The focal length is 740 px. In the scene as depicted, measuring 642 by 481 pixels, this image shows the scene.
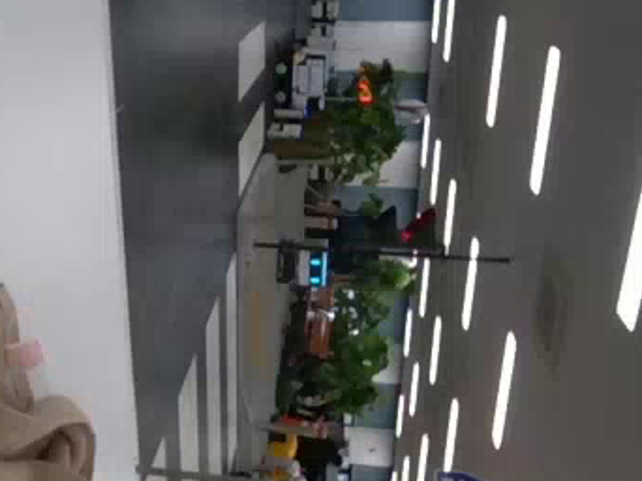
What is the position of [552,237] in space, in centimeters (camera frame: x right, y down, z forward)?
(186.9, -2.8, 636.4)

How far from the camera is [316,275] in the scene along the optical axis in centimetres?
1012.0

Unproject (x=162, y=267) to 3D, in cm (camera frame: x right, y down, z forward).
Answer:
(-93.4, 16.0, 426.7)

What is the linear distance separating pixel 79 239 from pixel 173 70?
389.0 centimetres

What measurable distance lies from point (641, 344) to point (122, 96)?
3221 millimetres

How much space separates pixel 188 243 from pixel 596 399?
2887 mm

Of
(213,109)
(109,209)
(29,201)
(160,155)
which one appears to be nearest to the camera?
(29,201)

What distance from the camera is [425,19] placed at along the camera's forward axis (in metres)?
12.95

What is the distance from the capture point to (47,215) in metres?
0.54

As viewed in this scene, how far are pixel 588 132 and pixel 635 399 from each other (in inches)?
78.56

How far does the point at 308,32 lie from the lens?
12978 millimetres

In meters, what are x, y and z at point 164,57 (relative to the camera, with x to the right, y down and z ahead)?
(-0.877, -1.028, 4.037)

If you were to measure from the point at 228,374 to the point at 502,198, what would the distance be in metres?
3.48

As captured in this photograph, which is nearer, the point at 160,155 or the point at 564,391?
the point at 160,155

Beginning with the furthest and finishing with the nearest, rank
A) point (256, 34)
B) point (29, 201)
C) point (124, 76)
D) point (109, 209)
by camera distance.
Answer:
point (256, 34) > point (124, 76) > point (109, 209) > point (29, 201)

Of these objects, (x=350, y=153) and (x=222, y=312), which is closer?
(x=222, y=312)

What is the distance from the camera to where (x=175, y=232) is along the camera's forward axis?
14.910 feet

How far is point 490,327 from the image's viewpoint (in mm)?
8358

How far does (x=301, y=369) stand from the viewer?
11229 mm

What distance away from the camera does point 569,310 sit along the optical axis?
19.081 feet

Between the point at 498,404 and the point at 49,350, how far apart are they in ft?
24.45

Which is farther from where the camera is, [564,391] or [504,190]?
[504,190]

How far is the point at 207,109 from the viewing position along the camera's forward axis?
535.3 centimetres
